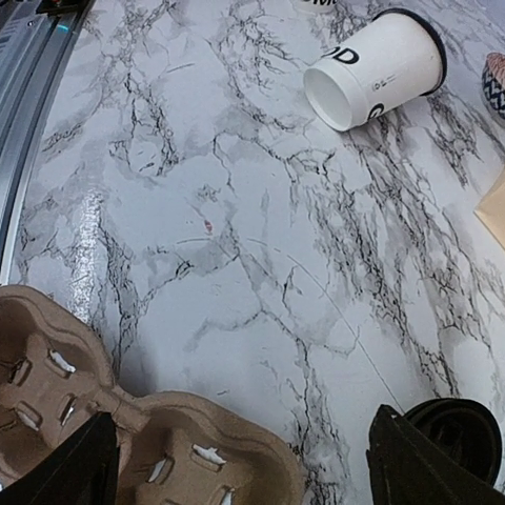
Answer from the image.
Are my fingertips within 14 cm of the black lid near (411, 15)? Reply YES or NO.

NO

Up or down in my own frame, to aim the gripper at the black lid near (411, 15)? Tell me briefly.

The gripper should go up.

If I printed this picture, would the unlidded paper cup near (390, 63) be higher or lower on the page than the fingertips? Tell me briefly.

The unlidded paper cup near (390, 63) is higher in the picture.

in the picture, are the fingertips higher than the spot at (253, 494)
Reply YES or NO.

YES.

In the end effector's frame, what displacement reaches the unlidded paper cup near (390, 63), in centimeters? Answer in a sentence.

Relative to the gripper's fingertips, the unlidded paper cup near (390, 63) is positioned 11.9 cm to the right, 11.3 cm up and 22.4 cm forward.

